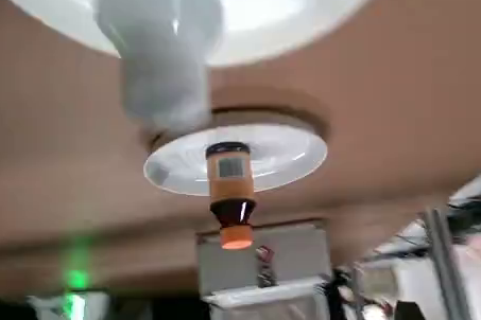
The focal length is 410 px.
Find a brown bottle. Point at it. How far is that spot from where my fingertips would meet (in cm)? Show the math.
Where the fingertips would meet: pixel (276, 307), depth ≈ 15.6 cm
Brown bottle: pixel (228, 160), depth ≈ 39.7 cm
Ahead = object depth − fingertip depth = 39.7 − 15.6 = 24.1 cm
Right of the fingertips ≈ -5.8 cm
Down from the fingertips ≈ -6.4 cm
Straight-line distance = √(ahead² + right² + down²) = √(24.1² + (-5.8)² + (-6.4)²) = 25.6 cm
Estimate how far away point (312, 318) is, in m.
0.94
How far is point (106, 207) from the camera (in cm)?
54.1
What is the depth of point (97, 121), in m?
0.33
